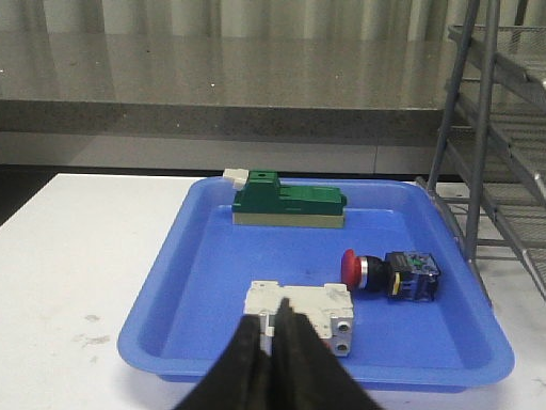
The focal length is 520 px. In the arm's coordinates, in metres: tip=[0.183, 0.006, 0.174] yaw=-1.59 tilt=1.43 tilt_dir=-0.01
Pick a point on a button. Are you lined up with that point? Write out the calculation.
Button: at (390, 272)
Spot straight below the gripper: below the picture
Offset right in the picture: about 0.098 m
Offset up in the picture: about 0.275 m
Picture right, in the arm's axes = (cos(yaw), sin(yaw)) = (cos(-1.59), sin(-1.59)) = (-0.019, -1.000)
Picture up, in the arm's axes = (-sin(yaw), cos(yaw)) = (1.000, -0.019)
Move = offset right * picture right + offset up * picture up = 0.098 * (-0.019, -1.000) + 0.275 * (1.000, -0.019) = (0.273, -0.103) m
Target = tip + move = (0.183, 0.006) + (0.273, -0.103) = (0.456, -0.097) m
Length of the move = sqrt(0.273^2 + (-0.103)^2) = 0.292 m
Lined up (within 0.02 m)? 0.292 >= 0.02, so no
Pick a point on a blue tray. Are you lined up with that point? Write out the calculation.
Blue tray: at (179, 272)
Spot straight below the gripper: below the picture
Offset right in the picture: about -0.078 m
Offset up in the picture: about 0.292 m
Picture right, in the arm's axes = (cos(yaw), sin(yaw)) = (cos(-1.59), sin(-1.59)) = (-0.019, -1.000)
Picture up, in the arm's axes = (-sin(yaw), cos(yaw)) = (1.000, -0.019)
Move = offset right * picture right + offset up * picture up = -0.078 * (-0.019, -1.000) + 0.292 * (1.000, -0.019) = (0.293, 0.072) m
Target = tip + move = (0.183, 0.006) + (0.293, 0.072) = (0.476, 0.078) m
Length of the move = sqrt(0.293^2 + 0.072^2) = 0.302 m
Lined up (within 0.02 m)? 0.302 >= 0.02, so no
